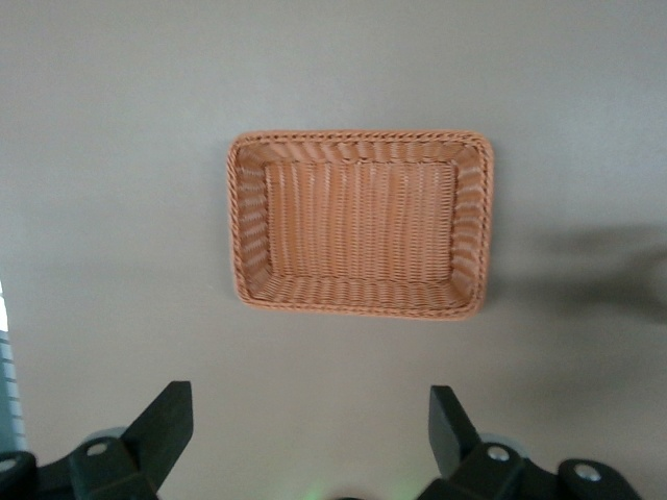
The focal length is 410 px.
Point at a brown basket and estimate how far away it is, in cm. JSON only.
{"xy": [355, 221], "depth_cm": 59.1}
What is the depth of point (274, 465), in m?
0.702
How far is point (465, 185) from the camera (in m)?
0.539
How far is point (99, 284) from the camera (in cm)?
68.0
